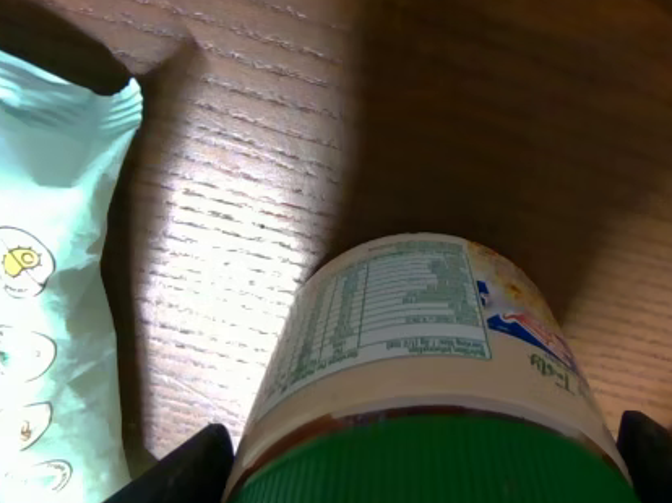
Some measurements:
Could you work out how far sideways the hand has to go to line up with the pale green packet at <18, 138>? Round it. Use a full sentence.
To be in line with the pale green packet at <18, 138>, the fingertips should slide 7 cm left.
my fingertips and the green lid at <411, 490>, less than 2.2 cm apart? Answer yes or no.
No.
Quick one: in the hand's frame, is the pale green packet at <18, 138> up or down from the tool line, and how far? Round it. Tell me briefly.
Go 5 cm up.
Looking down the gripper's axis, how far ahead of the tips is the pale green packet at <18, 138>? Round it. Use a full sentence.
Ignoring sideways offset, the pale green packet at <18, 138> is ahead of the fingertips along the gripper's axis by 2 cm.
